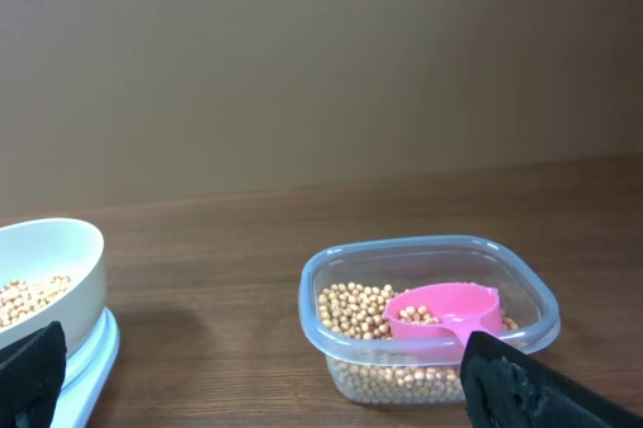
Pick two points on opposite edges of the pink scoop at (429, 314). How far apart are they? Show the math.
True size ≈ 7.6 cm
Edges: (383, 314), (500, 314)
Apparent size = 500 − 383 = 117 px
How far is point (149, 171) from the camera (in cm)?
62.9
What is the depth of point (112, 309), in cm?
41.8
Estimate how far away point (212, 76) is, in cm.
56.3
